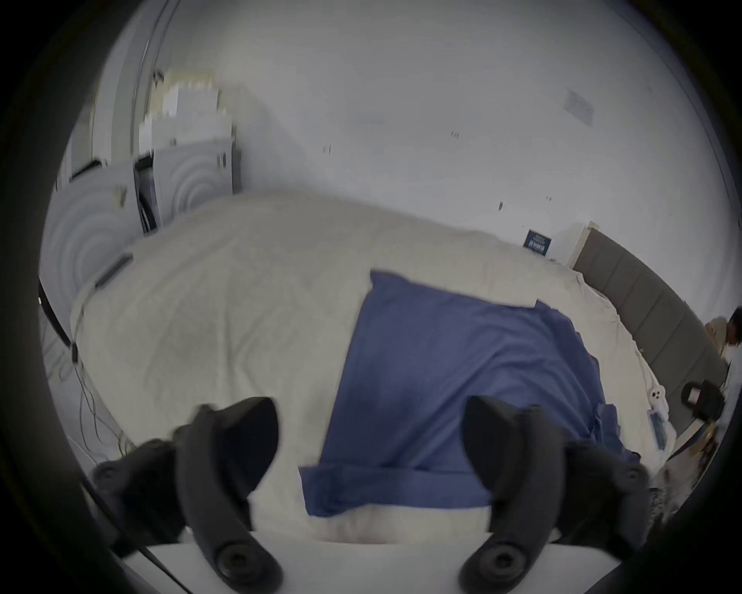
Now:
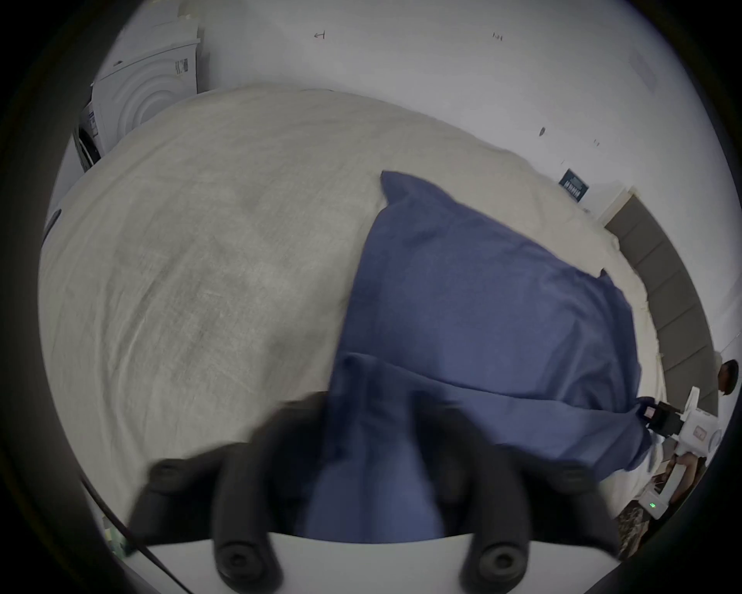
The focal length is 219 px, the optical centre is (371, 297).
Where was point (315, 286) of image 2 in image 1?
[342, 320]
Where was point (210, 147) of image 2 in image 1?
[272, 248]
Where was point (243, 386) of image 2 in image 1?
[313, 352]
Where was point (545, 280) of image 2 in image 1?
[474, 315]
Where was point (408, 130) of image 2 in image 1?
[391, 235]
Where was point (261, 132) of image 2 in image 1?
[301, 242]
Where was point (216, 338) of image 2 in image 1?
[301, 336]
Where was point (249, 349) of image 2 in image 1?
[316, 340]
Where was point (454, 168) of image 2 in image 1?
[417, 260]
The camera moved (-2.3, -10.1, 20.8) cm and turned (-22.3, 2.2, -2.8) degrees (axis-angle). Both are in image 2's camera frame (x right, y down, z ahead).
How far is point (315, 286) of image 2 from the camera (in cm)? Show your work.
In image 1: (342, 320)
Lens distortion: small
With the camera's turn undone = (342, 320) rotated by (22.3, -2.2, 2.8) degrees = (333, 231)
Disparity in y = 231 - 286 = -55 px
Pixels from centre = 231 - 297 = -66 px
Depth = (focal length * move down - pixels from centre * move ahead) / disparity = (219 * (-10.1) - (-66) * 20.8) / (-55) = (-2211.9 - (-1372.8)) / (-55) = -839.1 / (-55) = 15.3 cm
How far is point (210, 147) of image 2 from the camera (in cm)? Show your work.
In image 1: (272, 248)
Lens distortion: too large to triangulate
Depth ≈ 22.2 cm
